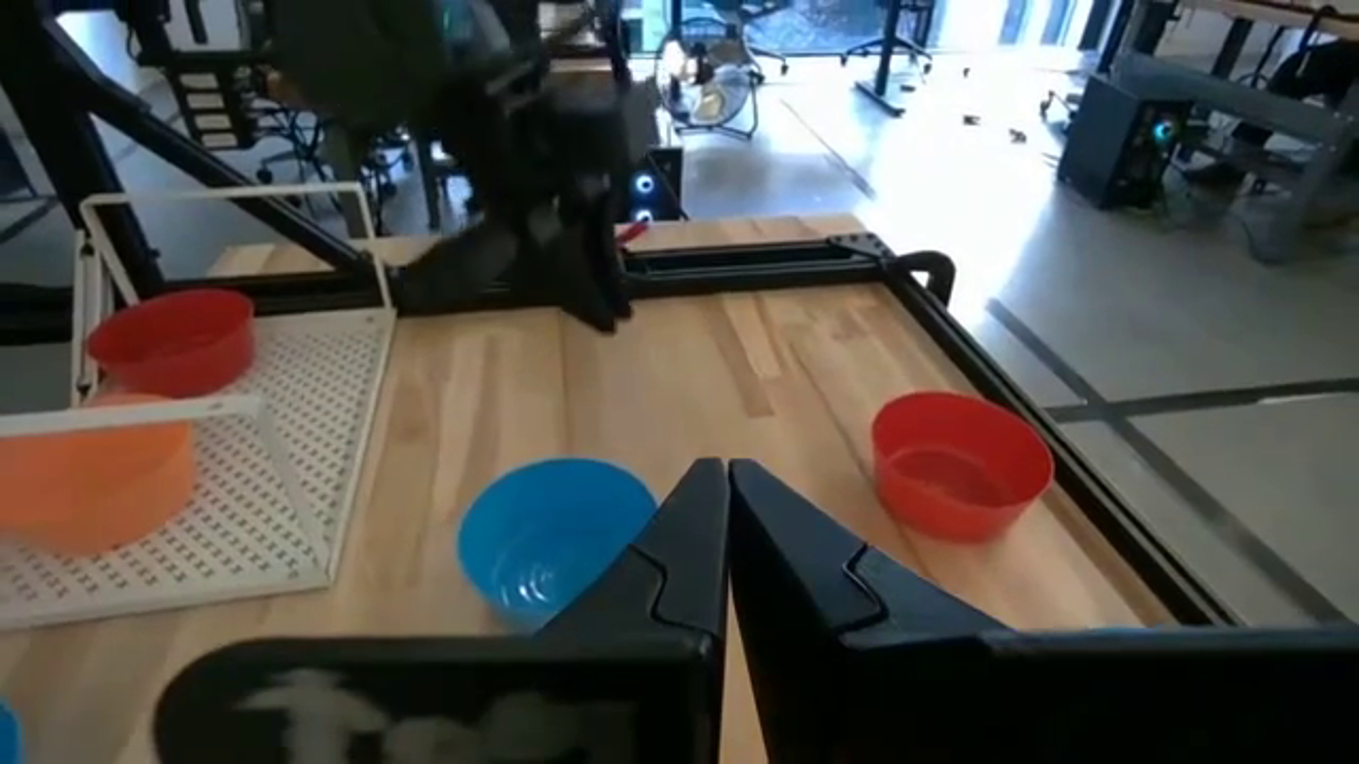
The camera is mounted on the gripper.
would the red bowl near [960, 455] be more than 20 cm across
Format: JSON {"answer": false}
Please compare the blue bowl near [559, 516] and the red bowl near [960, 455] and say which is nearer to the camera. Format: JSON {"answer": "blue bowl"}
